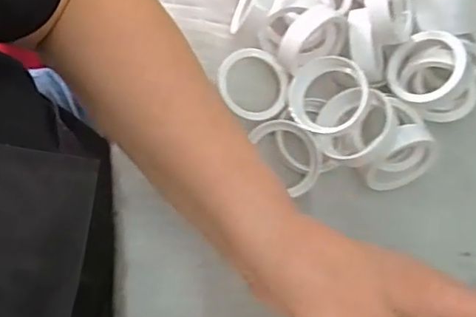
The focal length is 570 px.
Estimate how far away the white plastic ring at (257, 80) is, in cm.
41.1
